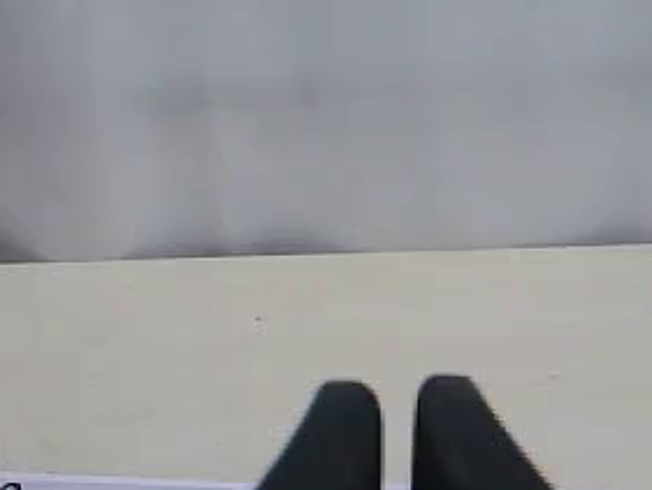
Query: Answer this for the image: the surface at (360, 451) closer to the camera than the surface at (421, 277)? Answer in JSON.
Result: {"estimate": true}
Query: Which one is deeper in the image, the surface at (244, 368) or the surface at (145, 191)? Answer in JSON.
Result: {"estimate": "surface at (145, 191)"}
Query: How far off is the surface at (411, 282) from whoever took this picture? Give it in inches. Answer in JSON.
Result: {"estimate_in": 27.6}
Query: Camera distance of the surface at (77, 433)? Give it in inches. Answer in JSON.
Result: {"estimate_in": 22.5}
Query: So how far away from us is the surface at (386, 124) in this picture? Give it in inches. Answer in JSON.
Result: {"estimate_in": 28.4}
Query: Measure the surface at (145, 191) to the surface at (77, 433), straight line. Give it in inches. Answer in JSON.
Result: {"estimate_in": 8.8}
